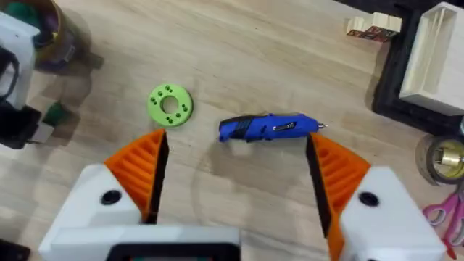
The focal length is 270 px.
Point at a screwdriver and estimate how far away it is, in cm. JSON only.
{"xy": [268, 127], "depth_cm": 52.2}
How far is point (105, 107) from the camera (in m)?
0.547
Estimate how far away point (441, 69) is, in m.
0.478
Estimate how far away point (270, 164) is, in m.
0.561
